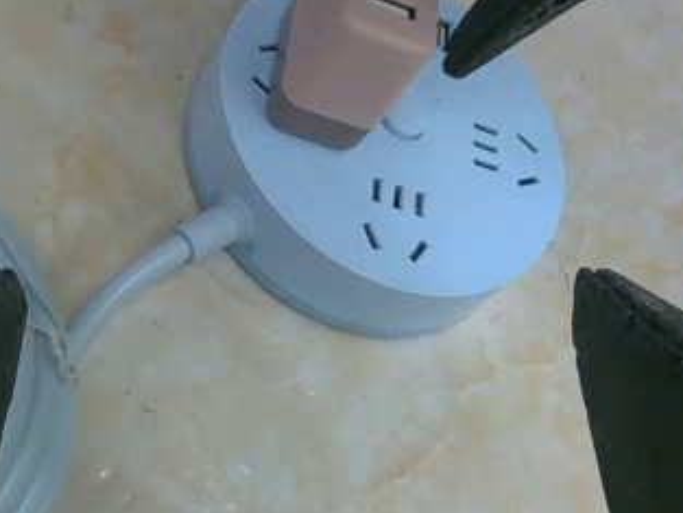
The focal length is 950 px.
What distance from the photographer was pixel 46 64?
25.2cm

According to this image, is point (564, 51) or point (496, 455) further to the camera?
point (564, 51)

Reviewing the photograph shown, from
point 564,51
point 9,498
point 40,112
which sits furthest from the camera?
point 564,51

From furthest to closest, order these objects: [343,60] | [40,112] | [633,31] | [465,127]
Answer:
1. [633,31]
2. [465,127]
3. [40,112]
4. [343,60]

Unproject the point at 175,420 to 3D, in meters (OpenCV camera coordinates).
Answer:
(-0.040, 0.039, 0.228)

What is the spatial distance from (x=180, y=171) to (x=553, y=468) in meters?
0.132

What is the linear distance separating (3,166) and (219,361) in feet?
0.242

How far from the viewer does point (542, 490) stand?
26.6 cm

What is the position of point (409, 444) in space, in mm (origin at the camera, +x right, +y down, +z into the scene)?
(17, 49, 254)

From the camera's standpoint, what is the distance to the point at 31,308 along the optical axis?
0.186 m

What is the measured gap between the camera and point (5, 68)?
0.807 feet

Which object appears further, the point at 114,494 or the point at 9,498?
the point at 114,494

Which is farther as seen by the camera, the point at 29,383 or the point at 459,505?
the point at 459,505

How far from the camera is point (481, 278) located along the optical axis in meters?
0.250

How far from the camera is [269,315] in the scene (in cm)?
25.1

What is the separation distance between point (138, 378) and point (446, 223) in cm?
8.9

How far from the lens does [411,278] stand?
0.240 m

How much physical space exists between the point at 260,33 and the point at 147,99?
3.8 centimetres

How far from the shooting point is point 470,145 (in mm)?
268

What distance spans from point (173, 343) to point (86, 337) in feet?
0.083

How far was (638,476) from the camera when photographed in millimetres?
125

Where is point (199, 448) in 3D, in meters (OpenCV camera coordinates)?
(-0.034, 0.045, 0.228)

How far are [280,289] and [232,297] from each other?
13mm
